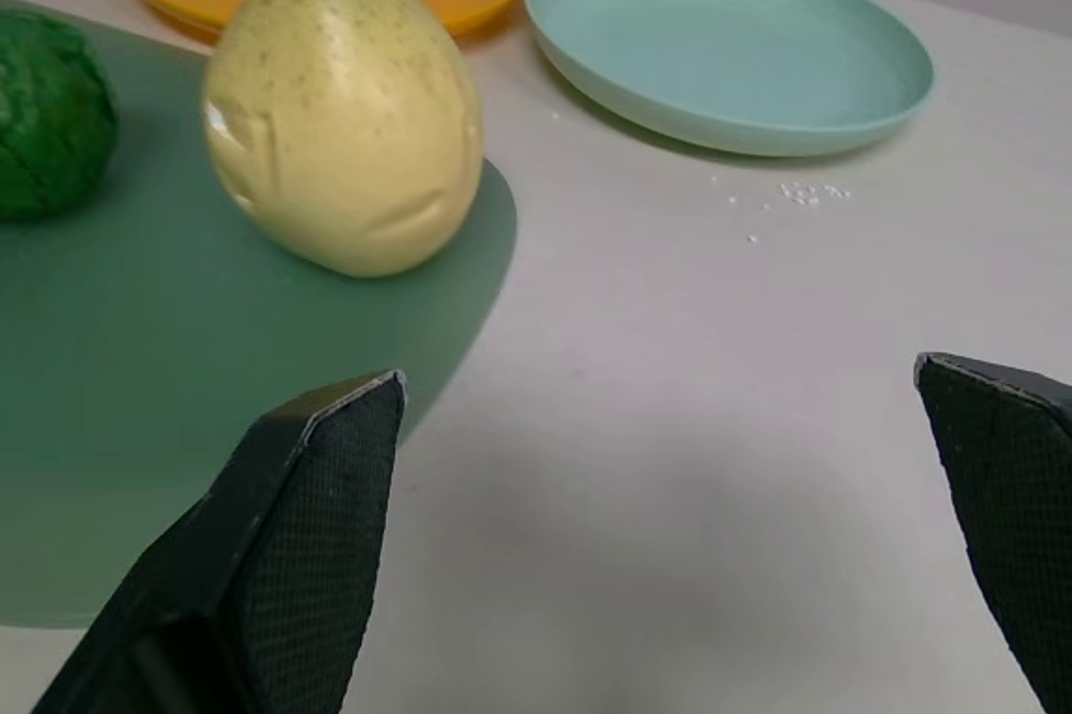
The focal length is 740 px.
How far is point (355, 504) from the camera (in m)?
0.081
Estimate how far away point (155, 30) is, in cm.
31.7
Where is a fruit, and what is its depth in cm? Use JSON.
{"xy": [60, 123], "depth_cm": 20.1}
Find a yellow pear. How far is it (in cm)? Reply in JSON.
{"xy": [342, 105], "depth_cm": 17.5}
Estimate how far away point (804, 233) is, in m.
0.276
